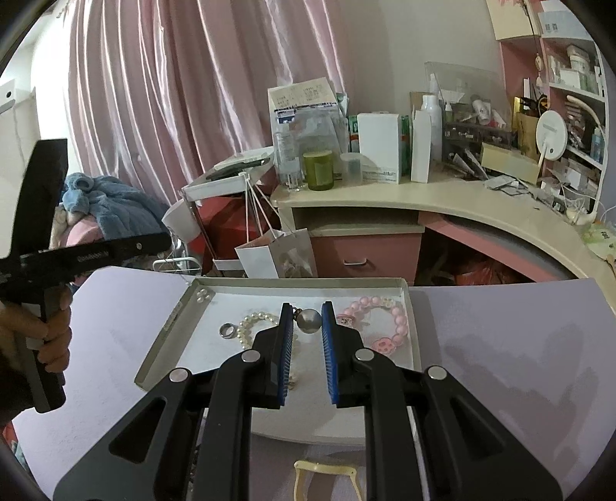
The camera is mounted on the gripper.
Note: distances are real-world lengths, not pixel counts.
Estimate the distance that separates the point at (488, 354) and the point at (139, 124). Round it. About 53 in.
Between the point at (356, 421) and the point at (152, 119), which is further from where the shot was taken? The point at (152, 119).
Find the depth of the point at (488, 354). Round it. About 7 in.
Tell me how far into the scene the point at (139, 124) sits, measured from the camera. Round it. About 31 in.
